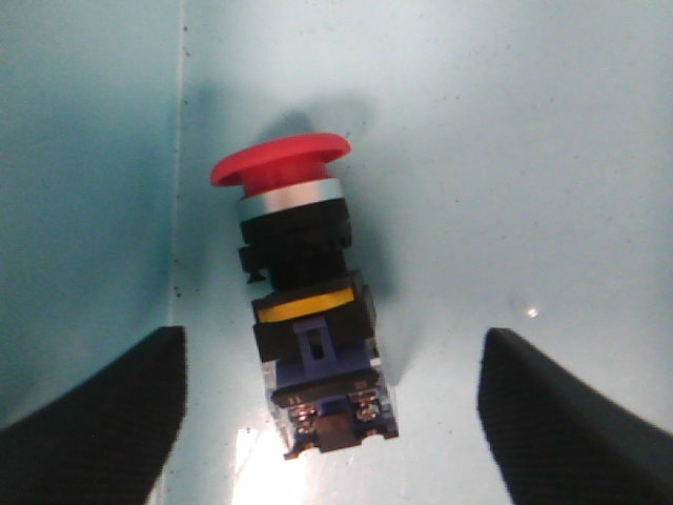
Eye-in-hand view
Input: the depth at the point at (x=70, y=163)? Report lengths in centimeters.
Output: 11.6 cm.
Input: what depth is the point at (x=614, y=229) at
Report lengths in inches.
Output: 6.6 in.
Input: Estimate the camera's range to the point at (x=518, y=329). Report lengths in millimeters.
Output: 171 mm.
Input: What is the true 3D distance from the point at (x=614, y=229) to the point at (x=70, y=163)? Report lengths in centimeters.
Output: 15.8 cm.
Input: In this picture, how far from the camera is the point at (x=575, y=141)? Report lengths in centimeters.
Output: 16.8 cm.
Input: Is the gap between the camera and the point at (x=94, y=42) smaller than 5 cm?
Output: No.
